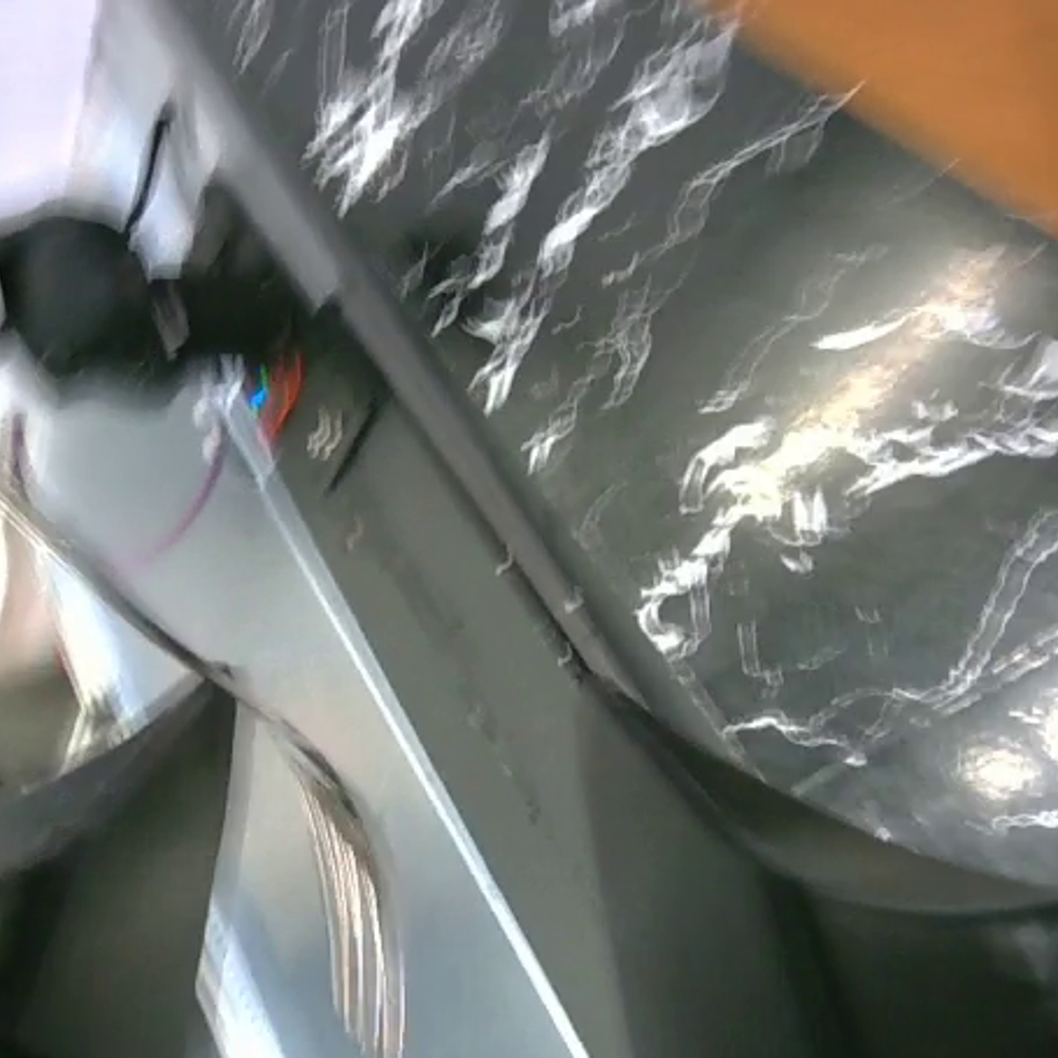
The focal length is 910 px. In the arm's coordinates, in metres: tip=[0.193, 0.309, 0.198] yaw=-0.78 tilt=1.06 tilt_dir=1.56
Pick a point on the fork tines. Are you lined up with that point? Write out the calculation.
Fork tines: pixel (361, 921)
Spot straight below the gripper: (911, 553)
Offset right in the image ≈ -0.299 m
Offset up in the image ≈ -0.266 m
Image right, in the arm's axes = (cos(yaw), sin(yaw)) = (cos(-0.78), sin(-0.78)) = (0.711, -0.703)
Image up, in the arm's axes = (-sin(yaw), cos(yaw)) = (0.703, 0.711)
Move = offset right * image right + offset up * image up = -0.299 * (0.711, -0.703) + (-0.266) * (0.703, 0.711) = (-0.400, 0.021) m
Target = tip + move = (0.193, 0.309) + (-0.400, 0.021) = (-0.207, 0.330) m
Length of the move = sqrt((-0.400)^2 + 0.021^2) = 0.401 m
Lined up (within 0.02 m)? 0.401 >= 0.02, so no
